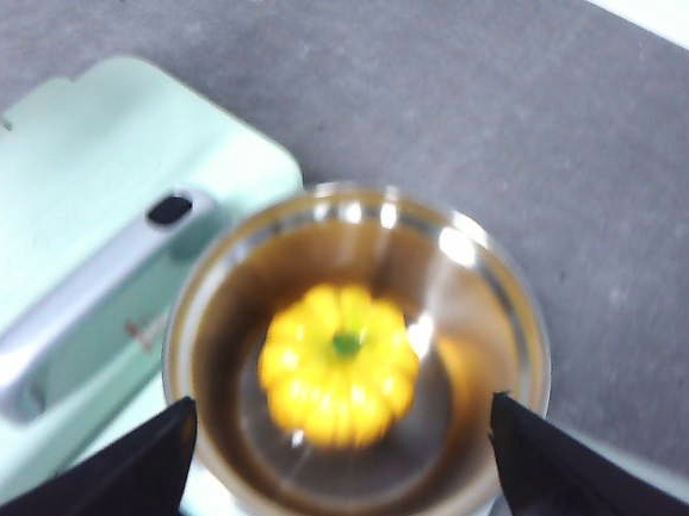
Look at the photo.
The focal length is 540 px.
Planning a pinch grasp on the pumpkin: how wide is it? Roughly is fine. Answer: Approximately 0.08 metres
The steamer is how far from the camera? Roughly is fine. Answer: Approximately 0.25 metres
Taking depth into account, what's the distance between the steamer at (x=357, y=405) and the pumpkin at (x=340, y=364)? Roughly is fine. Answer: Approximately 0.02 metres
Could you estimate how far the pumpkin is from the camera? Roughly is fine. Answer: Approximately 0.25 metres
